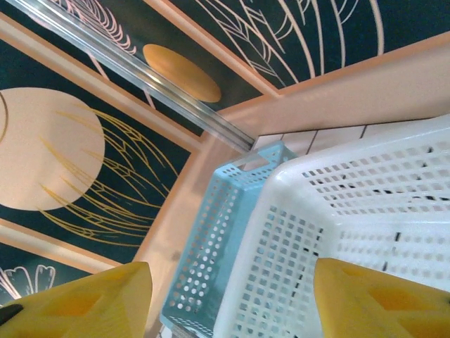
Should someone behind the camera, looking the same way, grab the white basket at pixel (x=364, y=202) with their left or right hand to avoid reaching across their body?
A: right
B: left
A
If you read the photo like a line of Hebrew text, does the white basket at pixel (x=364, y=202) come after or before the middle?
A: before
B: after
A
